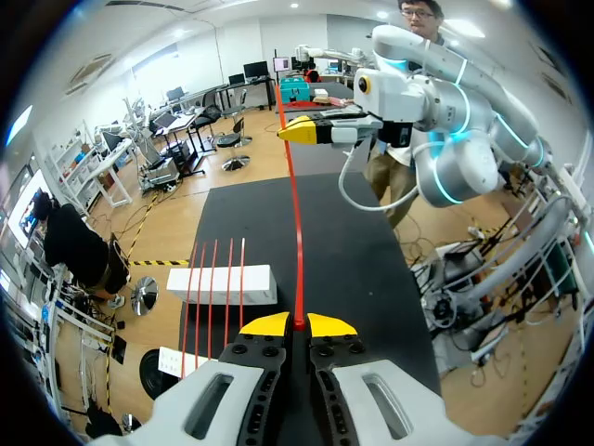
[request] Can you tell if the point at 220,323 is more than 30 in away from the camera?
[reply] no
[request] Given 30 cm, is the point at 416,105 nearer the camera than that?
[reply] yes
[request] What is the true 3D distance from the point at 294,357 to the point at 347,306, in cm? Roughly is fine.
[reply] approximately 19 cm
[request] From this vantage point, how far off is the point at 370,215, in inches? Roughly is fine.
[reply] approximately 26 in
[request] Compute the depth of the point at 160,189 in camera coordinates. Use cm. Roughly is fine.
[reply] approximately 220 cm
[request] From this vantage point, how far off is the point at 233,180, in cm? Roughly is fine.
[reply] approximately 218 cm
